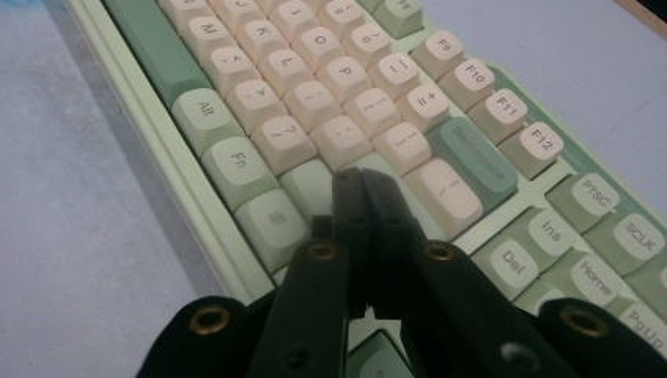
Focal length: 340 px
Estimate depth: the keyboard at 315,87. I need it in cm. Use a full sentence.
The camera sees the keyboard at 315,87 at a depth of 13.0 centimeters.
From where the camera stands, is the point at 285,181 or the point at 140,145 closer? Use a full sentence.
In the comparison between the point at 285,181 and the point at 140,145, the closer to the camera is the point at 285,181.
From where this photo was taken, how far away is the point at 353,123 in cm? Use a full sentence.
The range from the camera to the point at 353,123 is 12.6 centimeters.
How far does the point at 213,106 lie from the point of view of this shot in cm? Use a full sentence.
From where the picture was taken, the point at 213,106 is about 11.8 centimeters away.
Need depth of the point at 316,128 from the camera. I need it in cm. Use a full sentence.
The distance from the camera to the point at 316,128 is 12.4 centimeters.
How far from the camera would you say the point at 27,199 is in cm? Use a full sentence.
The point at 27,199 has a depth from the camera of 11.8 centimeters.
I'd like the distance from the camera to the point at 512,98. I need it in cm. Use a full sentence.
Seen from the camera, the point at 512,98 lies at a depth of 13.7 centimeters.
